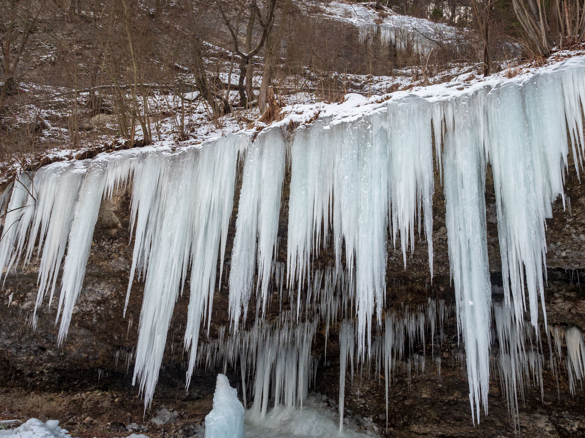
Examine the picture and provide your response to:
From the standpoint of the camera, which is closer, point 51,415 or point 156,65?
point 51,415

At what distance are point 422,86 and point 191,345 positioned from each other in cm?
455

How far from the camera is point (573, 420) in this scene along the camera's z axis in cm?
481

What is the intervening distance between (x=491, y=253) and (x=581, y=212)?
3.13 ft

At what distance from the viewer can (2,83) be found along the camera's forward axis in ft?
23.8

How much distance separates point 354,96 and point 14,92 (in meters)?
7.01

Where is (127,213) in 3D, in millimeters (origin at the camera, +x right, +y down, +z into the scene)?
(-1942, -62, 4436)

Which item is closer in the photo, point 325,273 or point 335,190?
point 335,190

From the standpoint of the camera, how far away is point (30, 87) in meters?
7.27

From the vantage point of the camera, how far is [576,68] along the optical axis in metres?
2.73

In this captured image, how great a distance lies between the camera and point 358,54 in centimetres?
911

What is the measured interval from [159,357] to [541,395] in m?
5.01

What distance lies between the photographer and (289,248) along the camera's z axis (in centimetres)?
367

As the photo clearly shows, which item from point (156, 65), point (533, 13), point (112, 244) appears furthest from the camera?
point (156, 65)

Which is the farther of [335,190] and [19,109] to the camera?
[19,109]

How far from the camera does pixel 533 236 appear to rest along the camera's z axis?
284 centimetres

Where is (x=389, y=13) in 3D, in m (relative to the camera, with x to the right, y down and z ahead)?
(2.70, -5.72, 10.32)

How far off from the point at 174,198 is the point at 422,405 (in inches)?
189

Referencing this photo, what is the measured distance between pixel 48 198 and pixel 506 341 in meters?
6.25

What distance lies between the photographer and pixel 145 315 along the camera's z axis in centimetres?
423

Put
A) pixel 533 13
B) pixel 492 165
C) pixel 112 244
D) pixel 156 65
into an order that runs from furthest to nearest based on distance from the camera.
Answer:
pixel 156 65
pixel 112 244
pixel 533 13
pixel 492 165

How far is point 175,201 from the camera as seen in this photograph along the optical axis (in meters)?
4.15

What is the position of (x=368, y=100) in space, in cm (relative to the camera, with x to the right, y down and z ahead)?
(74, -115, 360)
